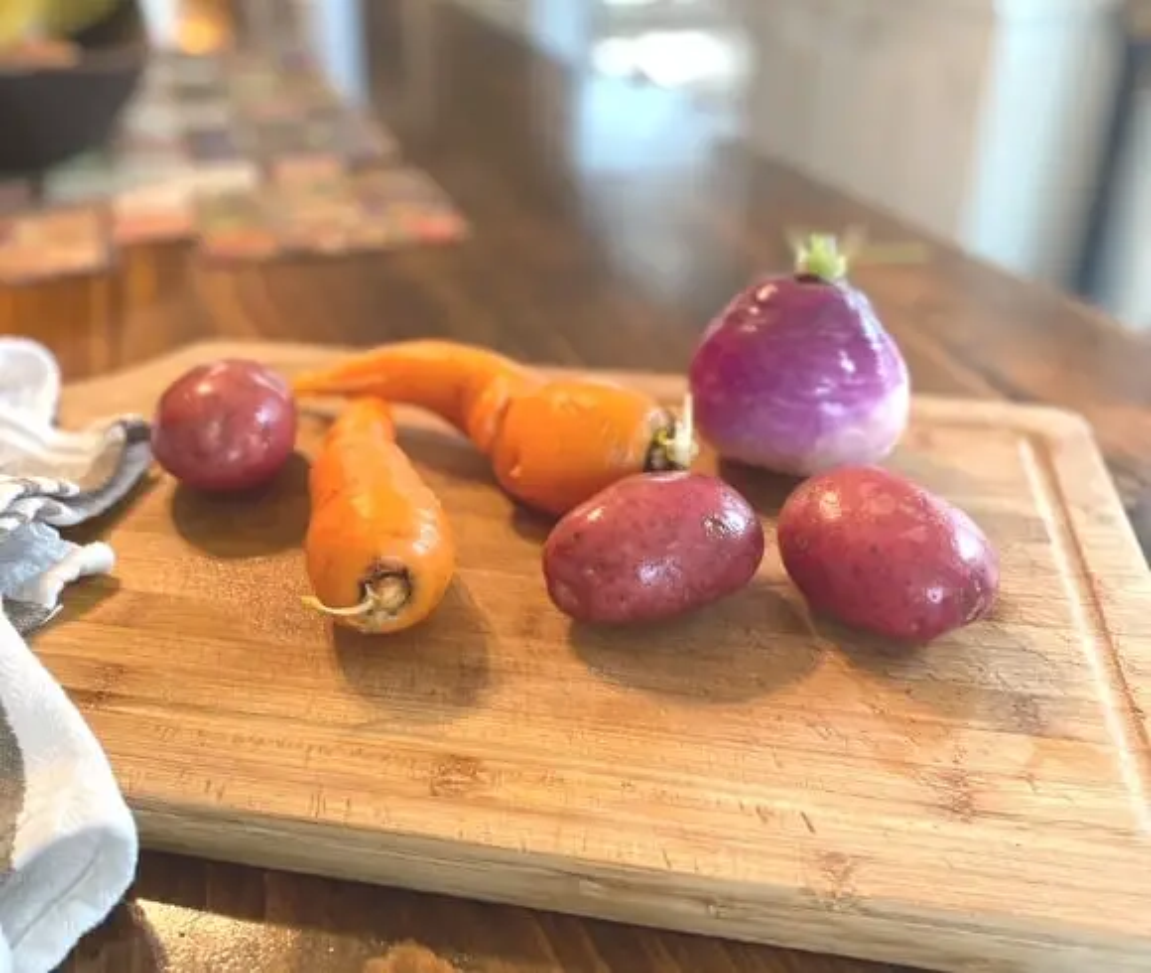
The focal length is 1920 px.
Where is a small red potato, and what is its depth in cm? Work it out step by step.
Pixel: (886, 555)
Endpoints: (780, 511), (995, 598)
Apparent span = √((995 - 780)² + (598 - 511)²) = 232 px
Physical span ≈ 6.4 cm
Depth = focal length × physical span / apparent span = 1920 × 6.4 / 232 = 53.0 cm
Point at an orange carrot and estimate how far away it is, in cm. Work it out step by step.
Pixel: (520, 416)
Endpoints: (302, 376), (687, 463)
Apparent span = √((687 - 302)² + (463 - 376)²) = 395 px
Physical span ≈ 12.2 cm
Depth = focal length × physical span / apparent span = 1920 × 12.2 / 395 = 59.3 cm
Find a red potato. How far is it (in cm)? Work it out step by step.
Pixel: (651, 549)
Endpoints: (544, 574), (759, 523)
Apparent span = √((759 - 544)² + (574 - 523)²) = 221 px
Physical span ≈ 6.1 cm
Depth = focal length × physical span / apparent span = 1920 × 6.1 / 221 = 53.0 cm
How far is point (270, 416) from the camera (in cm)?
60.6
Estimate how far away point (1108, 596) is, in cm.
56.6
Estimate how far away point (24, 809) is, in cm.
47.2
